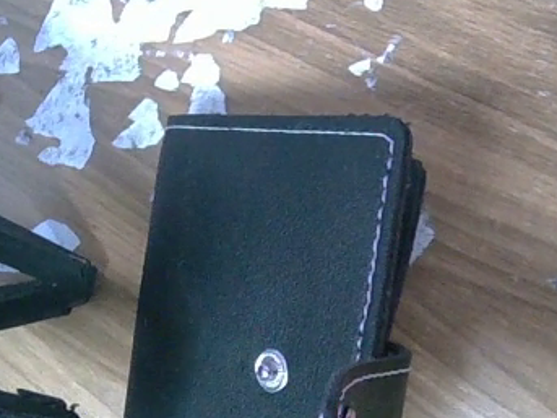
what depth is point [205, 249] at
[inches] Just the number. 5.7
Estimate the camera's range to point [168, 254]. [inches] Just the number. 6.0
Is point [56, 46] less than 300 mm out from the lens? yes
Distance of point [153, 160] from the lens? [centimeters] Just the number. 18.7
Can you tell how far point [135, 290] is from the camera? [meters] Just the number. 0.188
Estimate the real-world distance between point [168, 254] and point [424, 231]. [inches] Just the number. 2.4
